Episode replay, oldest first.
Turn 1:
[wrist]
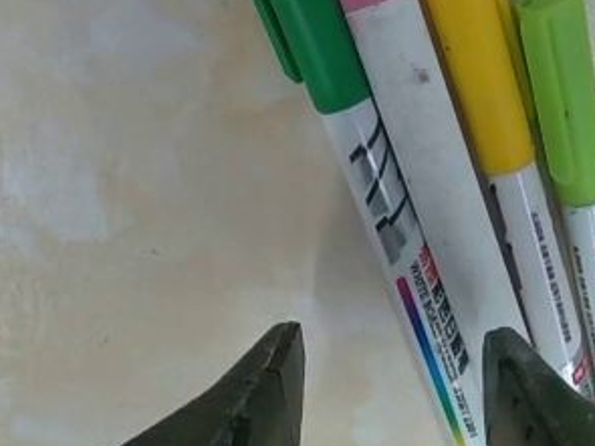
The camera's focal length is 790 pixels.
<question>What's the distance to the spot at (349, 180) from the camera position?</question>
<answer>The spot at (349, 180) has a depth from the camera of 0.149 meters.</answer>
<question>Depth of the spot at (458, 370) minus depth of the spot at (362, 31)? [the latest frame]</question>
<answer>The additional distance from the camera to the spot at (458, 370), beyond the spot at (362, 31), is 0.027 meters.</answer>
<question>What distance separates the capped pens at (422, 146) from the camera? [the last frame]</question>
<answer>The distance from the camera to the capped pens at (422, 146) is 0.142 meters.</answer>
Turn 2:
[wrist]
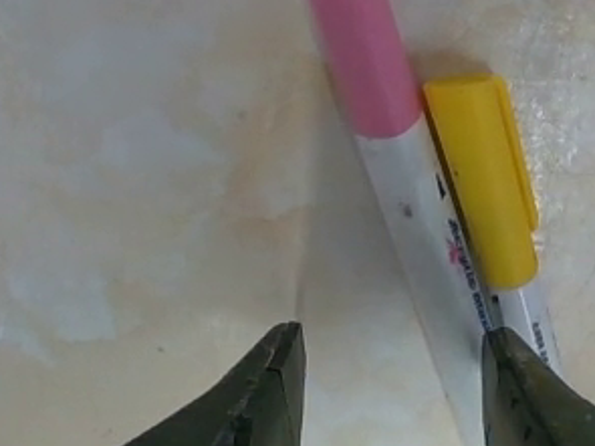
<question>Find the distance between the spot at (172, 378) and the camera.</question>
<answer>The range from the camera to the spot at (172, 378) is 0.163 meters.</answer>
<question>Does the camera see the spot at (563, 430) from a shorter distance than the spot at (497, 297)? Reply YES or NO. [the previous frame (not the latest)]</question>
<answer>YES</answer>
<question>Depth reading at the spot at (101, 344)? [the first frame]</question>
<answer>The camera's distance to the spot at (101, 344) comes out to 0.169 meters.</answer>
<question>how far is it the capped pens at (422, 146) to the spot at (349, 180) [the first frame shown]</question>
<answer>The Euclidean distance from the capped pens at (422, 146) to the spot at (349, 180) measures 0.016 meters.</answer>
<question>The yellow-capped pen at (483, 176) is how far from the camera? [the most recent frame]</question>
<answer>The estimated depth of the yellow-capped pen at (483, 176) from the camera is 0.137 meters.</answer>
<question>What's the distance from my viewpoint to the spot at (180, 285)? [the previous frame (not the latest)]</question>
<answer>From the lens, the spot at (180, 285) is about 0.164 meters away.</answer>
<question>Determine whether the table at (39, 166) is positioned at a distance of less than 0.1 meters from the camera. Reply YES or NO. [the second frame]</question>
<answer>NO</answer>
